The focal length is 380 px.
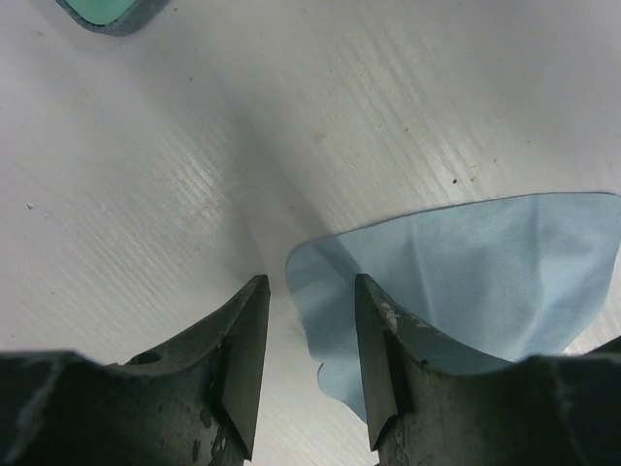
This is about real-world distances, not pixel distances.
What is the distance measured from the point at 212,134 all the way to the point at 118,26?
3.9cm

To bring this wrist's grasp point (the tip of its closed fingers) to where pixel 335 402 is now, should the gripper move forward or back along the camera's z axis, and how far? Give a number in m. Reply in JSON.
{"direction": "forward", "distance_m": 0.026}

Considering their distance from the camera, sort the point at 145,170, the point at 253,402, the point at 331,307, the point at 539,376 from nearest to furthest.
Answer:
the point at 539,376, the point at 253,402, the point at 145,170, the point at 331,307

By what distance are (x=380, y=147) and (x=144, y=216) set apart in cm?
8.9

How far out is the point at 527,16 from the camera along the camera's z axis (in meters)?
0.120

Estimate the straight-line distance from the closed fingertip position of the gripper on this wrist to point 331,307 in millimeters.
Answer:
15

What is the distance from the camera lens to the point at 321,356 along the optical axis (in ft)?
0.540

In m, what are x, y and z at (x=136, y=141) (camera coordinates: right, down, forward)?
(-0.061, -0.031, 0.127)

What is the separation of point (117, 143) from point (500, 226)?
0.143 metres

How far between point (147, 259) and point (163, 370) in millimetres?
93

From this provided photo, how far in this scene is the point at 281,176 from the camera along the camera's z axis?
0.441 feet

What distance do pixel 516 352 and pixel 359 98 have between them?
13.3 centimetres

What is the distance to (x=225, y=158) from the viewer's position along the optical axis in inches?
5.16

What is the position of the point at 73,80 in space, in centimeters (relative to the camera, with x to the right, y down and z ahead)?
(-7.8, -4.8, 11.9)

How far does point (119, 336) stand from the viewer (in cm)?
15.5

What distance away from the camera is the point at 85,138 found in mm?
126

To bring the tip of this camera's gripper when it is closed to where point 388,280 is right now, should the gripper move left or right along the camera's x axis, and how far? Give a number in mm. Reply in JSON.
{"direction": "right", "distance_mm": 31}

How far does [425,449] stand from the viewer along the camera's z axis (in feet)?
0.204

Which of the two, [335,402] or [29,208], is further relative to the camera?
[335,402]

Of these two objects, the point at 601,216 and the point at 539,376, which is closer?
the point at 539,376

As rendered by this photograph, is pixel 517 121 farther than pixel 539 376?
Yes

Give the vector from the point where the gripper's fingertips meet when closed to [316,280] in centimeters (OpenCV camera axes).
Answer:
(0.2, 0.0, 0.1)

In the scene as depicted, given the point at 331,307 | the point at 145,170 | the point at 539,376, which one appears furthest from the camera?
the point at 331,307

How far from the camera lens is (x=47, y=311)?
149 millimetres

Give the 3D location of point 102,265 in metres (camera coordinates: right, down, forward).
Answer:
(-0.082, 0.013, 0.143)

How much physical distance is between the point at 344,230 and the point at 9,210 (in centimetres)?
12.1

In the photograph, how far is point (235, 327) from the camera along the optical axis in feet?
0.298
